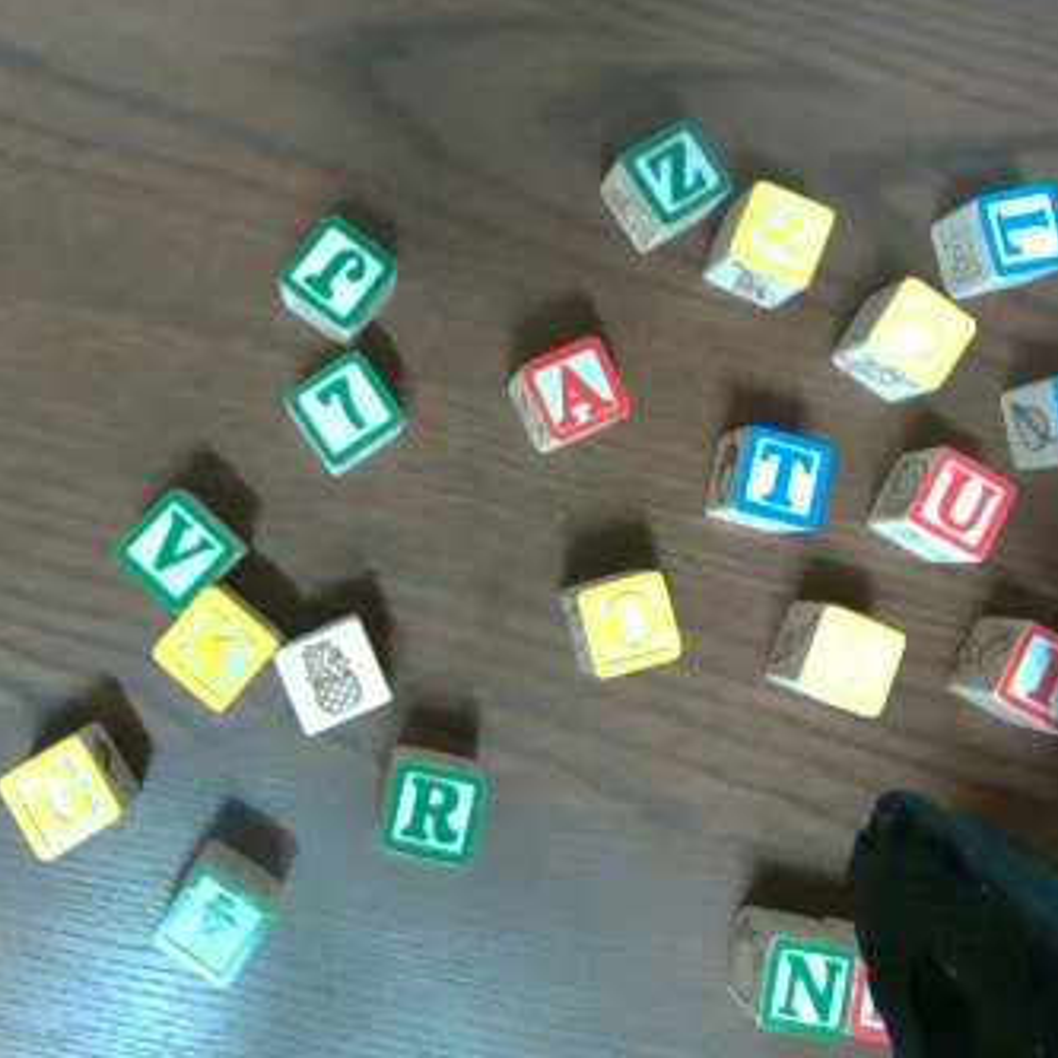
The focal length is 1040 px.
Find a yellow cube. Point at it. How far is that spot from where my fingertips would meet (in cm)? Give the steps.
Where the fingertips would meet: at (393, 852), depth ~ 9.5 cm
Yellow cube: at (217, 646), depth ~ 33.6 cm
Forward = object depth - fingertip depth = 33.6 - 9.5 = 24.1 cm
Right of the fingertips ~ -6.0 cm
Down from the fingertips ~ 1.8 cm
Total distance = sqrt(forward**2 + right**2 + down**2) = sqrt(24.1**2 + (-6.0)**2 + 1.8**2) = 24.9 cm
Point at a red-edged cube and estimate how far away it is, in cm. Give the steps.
Position in the image: (570, 395)
Edge pixels: (521, 417), (614, 370)
Span in the image = sqrt((614 - 521)**2 + (417 - 370)**2) = 104 px
Real span ~ 3.5 cm
Distance from the camera = focal length * real span / span in the image = 1040 * 3.5 / 104 = 35.0 cm
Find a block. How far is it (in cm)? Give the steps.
Position in the image: (910, 332)
Edge pixels: (874, 388), (937, 293)
Span in the image = sqrt((937 - 874)**2 + (388 - 293)**2) = 114 px
Real span ~ 3.8 cm
Distance from the camera = focal length * real span / span in the image = 1040 * 3.8 / 114 = 34.7 cm
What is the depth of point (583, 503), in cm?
37.6
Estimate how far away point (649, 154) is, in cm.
35.7
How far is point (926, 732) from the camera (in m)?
0.375
